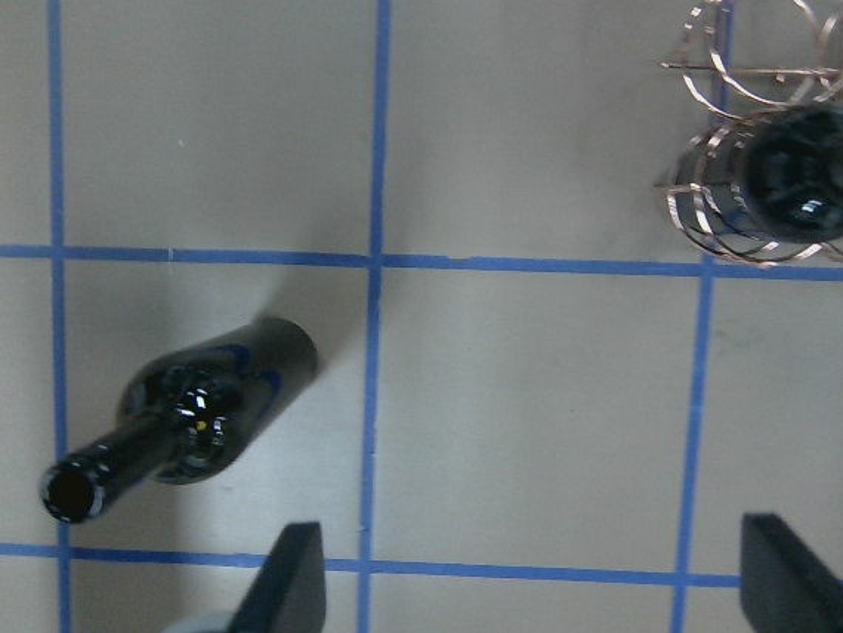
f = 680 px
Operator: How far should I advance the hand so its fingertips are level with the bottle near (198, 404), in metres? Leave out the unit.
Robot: 0.187
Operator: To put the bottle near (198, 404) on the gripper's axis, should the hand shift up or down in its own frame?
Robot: down
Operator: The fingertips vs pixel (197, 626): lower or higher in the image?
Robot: higher
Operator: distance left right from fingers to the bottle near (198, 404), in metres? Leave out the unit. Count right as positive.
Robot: -0.154
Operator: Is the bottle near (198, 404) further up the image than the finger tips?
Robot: yes
